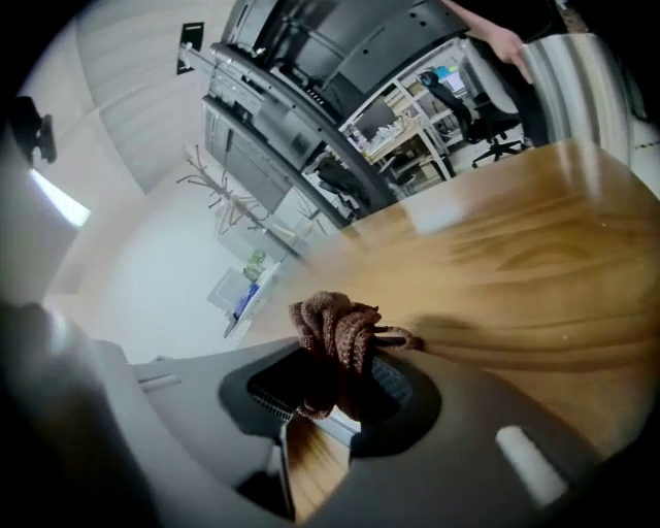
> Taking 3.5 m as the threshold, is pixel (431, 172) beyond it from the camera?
Nope
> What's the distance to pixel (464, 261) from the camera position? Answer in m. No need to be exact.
0.14
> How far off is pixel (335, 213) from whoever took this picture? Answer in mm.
542
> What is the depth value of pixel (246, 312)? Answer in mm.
863
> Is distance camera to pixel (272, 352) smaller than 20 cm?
Yep
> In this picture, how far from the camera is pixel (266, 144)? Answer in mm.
425
